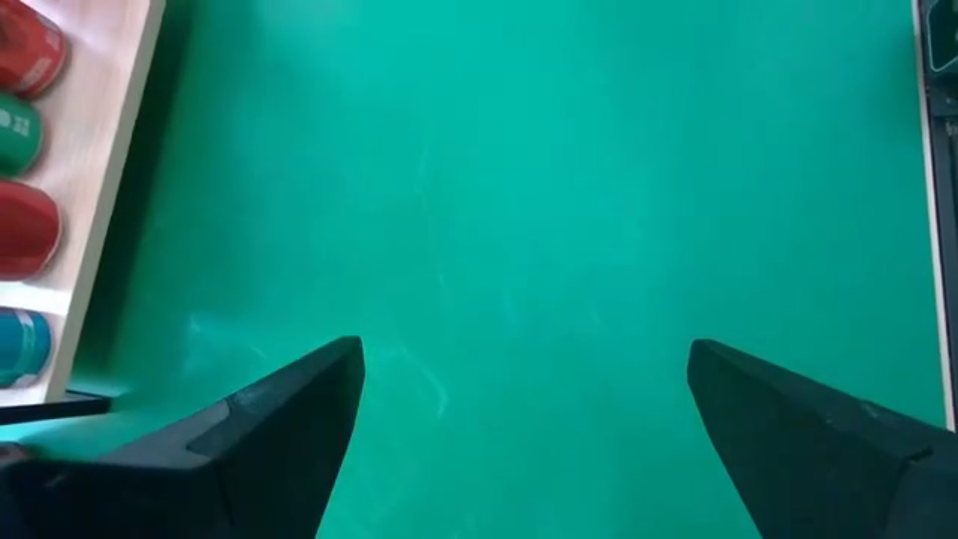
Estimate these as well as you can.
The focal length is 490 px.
**Which is positioned farther from the gripper's fingertips, the green can at 27,147 or the blue can at 24,327?**
green can

**In the image, to move the red can at 35,47 to the blue can at 24,327, is the direction down or up?**
down

**Horizontally, is the red can at 35,47 to the left or right of the gripper in the frame?**
left

